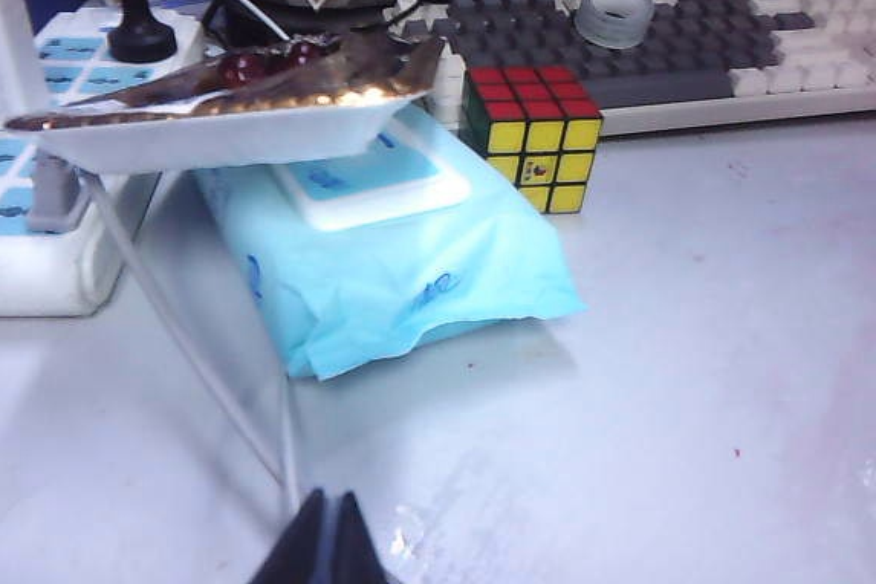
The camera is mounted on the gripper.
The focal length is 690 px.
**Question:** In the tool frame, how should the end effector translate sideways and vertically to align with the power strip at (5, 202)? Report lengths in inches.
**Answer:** left 6.3 in; down 2.3 in

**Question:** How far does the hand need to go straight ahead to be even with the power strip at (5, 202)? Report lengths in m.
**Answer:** 0.197 m

